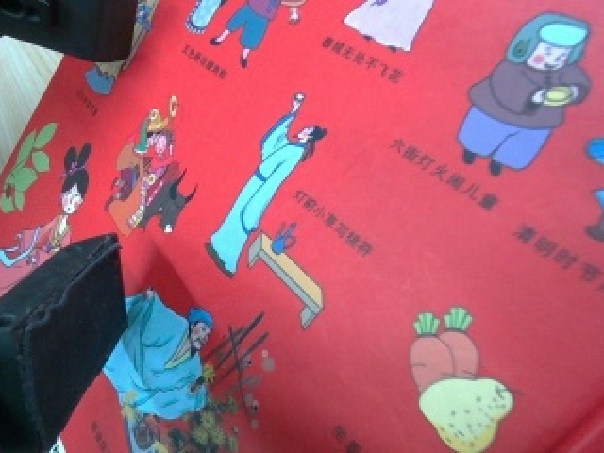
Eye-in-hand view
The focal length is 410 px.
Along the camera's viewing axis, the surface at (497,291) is 5.5 centimeters out.
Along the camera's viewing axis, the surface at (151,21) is 11.2 centimeters out.
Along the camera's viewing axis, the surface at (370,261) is 6.4 centimeters out.
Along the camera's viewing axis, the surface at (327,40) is 7.5 centimeters out.
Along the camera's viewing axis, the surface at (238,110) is 8.3 centimeters out.
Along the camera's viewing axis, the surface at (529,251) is 5.5 centimeters out.
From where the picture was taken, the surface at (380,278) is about 6.3 centimeters away.
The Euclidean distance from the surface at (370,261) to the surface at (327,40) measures 4.1 centimeters.
